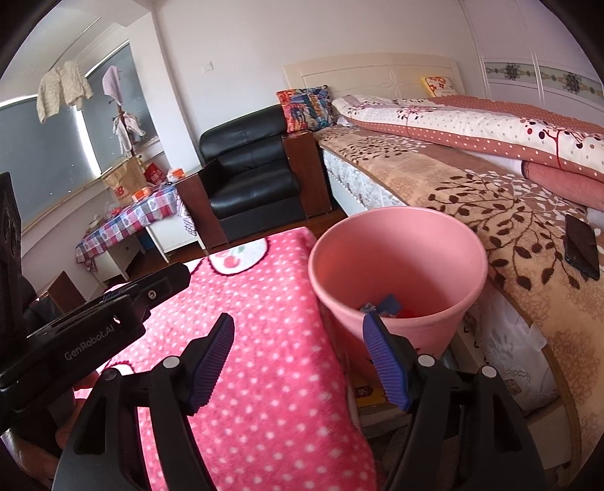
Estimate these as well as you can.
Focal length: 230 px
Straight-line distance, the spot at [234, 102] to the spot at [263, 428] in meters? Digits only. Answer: 2.10
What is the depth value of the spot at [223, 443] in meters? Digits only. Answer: 0.15
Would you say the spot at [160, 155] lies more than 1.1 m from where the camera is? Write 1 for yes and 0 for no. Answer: 1
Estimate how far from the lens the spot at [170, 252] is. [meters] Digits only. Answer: 1.67
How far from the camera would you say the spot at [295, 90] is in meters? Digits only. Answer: 1.43
